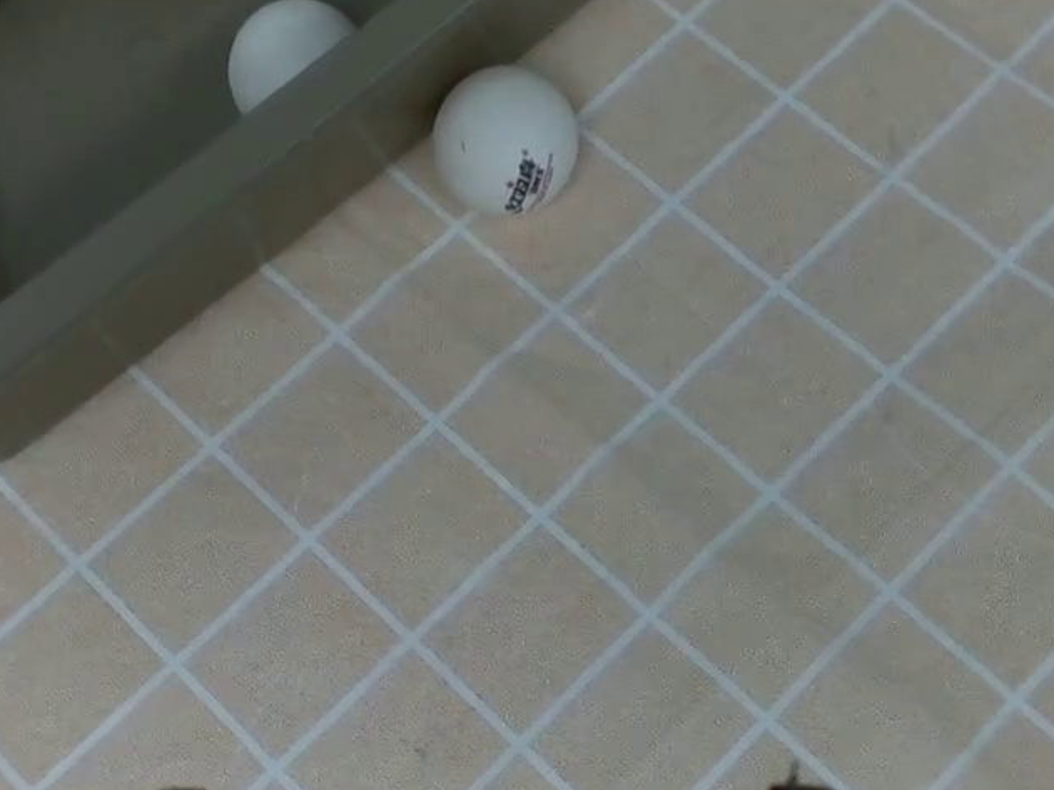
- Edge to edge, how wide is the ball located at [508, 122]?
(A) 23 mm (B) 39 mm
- (B)
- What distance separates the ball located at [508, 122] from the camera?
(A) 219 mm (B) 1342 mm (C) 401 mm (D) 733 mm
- (C)
